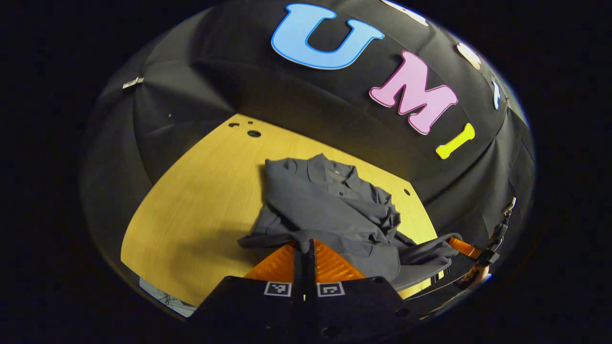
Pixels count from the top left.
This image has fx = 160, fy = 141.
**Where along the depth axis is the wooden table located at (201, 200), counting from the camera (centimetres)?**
27.2

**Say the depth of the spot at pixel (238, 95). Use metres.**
0.505

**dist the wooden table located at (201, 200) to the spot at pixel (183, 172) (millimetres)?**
111

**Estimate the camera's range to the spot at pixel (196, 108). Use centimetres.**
46.9

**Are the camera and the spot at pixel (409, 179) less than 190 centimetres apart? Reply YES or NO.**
YES

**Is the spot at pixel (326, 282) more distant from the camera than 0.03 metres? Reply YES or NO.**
YES

